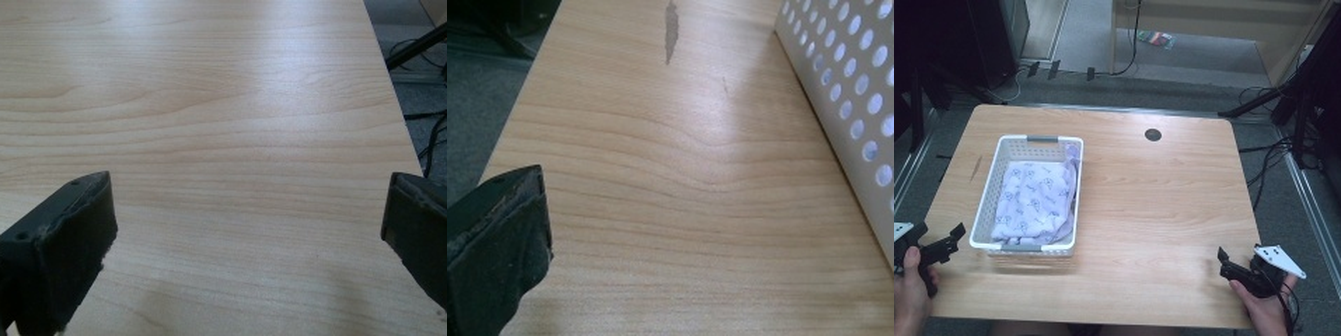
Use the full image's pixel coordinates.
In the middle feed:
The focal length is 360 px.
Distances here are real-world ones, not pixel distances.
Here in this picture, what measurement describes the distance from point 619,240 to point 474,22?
4.580 ft

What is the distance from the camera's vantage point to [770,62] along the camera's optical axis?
0.244m

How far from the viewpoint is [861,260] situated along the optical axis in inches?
5.67

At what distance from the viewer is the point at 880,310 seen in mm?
130

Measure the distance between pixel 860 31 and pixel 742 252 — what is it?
0.123 meters

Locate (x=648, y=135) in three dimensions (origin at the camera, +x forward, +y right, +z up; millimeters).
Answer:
(169, -10, 15)

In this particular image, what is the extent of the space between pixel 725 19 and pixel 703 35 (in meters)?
0.040

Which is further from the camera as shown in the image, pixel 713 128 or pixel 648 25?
pixel 648 25

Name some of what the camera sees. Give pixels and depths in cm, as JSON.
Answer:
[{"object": "dark scuff", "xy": [670, 29], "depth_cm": 24.6}, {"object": "basket wall", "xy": [877, 98], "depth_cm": 15.5}]

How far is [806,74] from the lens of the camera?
0.727 feet

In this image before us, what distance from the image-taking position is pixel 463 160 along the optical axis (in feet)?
3.075

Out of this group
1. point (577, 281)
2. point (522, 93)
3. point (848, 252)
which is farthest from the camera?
point (522, 93)

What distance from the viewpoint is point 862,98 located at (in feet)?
0.544

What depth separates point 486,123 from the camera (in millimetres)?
1039

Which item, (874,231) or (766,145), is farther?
(766,145)

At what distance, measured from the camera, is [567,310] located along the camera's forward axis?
0.109m

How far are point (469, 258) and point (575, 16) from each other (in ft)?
0.675

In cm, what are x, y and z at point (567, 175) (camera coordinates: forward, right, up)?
(14.4, -4.0, -0.3)
